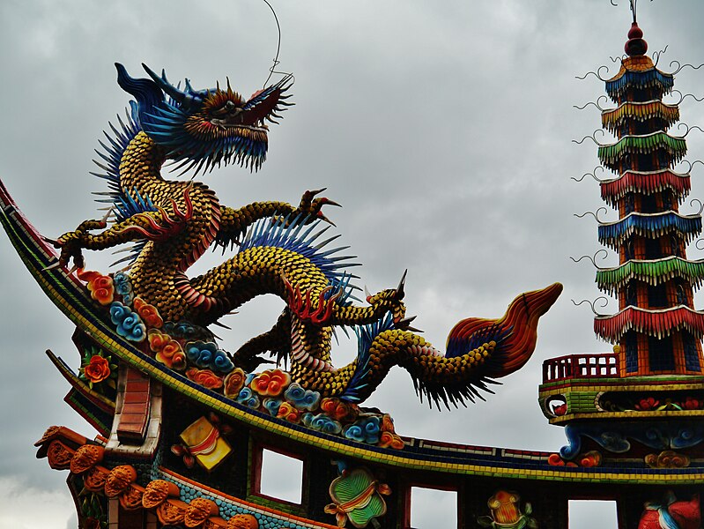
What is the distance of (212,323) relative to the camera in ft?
49.1

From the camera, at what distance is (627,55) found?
54.5ft

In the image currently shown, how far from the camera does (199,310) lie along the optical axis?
14641mm

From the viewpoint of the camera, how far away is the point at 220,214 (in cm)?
1538

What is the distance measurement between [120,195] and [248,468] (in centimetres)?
427

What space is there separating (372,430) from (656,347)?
3958mm

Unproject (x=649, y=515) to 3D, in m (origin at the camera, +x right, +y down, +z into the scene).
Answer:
(3.46, 2.92, 13.40)

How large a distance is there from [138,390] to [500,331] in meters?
4.44

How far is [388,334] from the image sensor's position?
45.7ft

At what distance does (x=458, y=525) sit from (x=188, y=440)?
11.2ft

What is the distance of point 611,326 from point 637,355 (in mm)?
493

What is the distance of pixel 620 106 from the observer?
16.2 m

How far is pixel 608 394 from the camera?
1378 centimetres

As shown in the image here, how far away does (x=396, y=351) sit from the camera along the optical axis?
13867 mm

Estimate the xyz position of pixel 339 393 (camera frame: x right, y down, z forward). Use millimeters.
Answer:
(-149, 1559, 13914)

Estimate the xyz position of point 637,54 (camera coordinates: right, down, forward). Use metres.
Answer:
(4.11, -3.02, 16.58)

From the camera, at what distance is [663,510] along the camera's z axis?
13367mm

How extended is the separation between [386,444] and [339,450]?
1.83 ft
